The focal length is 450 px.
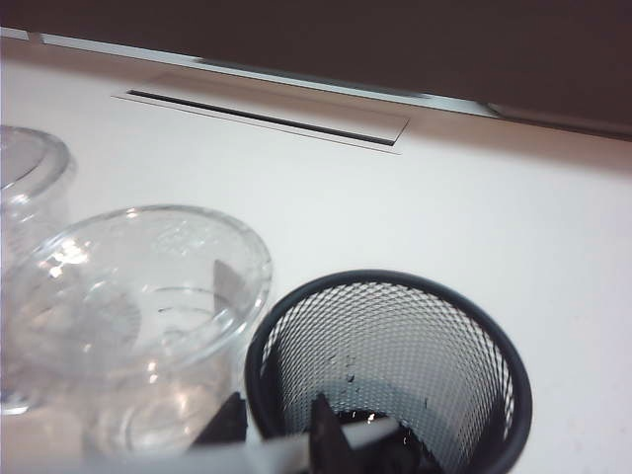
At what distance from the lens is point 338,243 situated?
0.360m

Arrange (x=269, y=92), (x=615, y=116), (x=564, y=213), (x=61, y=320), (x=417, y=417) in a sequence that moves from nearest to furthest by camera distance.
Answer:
(x=61, y=320) → (x=417, y=417) → (x=564, y=213) → (x=615, y=116) → (x=269, y=92)

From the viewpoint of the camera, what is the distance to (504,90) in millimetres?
563

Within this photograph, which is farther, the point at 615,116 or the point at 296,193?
the point at 615,116

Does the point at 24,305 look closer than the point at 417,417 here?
Yes

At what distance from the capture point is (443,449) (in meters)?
0.198

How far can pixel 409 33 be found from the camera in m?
0.562

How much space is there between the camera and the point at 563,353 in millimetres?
278

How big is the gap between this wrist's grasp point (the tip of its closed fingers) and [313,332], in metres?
0.089

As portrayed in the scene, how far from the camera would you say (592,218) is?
15.88 inches

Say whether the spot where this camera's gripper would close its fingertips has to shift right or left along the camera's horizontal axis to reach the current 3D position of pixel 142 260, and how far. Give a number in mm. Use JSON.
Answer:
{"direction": "left", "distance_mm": 59}

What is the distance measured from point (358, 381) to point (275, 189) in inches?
9.81

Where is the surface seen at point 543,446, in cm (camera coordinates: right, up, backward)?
(11.3, -10.7, -22.9)

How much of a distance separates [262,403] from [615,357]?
0.246 m

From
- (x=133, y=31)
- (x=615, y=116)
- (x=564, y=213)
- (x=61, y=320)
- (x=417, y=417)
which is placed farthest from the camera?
(x=133, y=31)

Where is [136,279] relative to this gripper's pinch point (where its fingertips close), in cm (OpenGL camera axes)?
(-5.8, 2.1, -6.8)

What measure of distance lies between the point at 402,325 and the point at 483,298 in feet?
0.491

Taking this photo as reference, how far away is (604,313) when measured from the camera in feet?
1.010

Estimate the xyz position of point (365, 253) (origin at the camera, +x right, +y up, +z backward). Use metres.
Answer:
(0.035, -0.014, -0.351)

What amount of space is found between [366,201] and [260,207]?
97mm

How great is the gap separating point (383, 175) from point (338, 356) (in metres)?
0.284

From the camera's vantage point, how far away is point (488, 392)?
157 millimetres

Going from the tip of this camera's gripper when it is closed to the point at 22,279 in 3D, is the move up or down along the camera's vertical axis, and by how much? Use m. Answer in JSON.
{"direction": "up", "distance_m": 0.021}

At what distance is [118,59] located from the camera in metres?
0.728

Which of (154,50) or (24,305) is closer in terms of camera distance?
(24,305)

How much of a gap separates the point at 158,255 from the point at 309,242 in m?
0.194

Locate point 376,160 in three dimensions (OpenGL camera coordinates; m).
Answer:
(0.059, 0.080, -0.480)
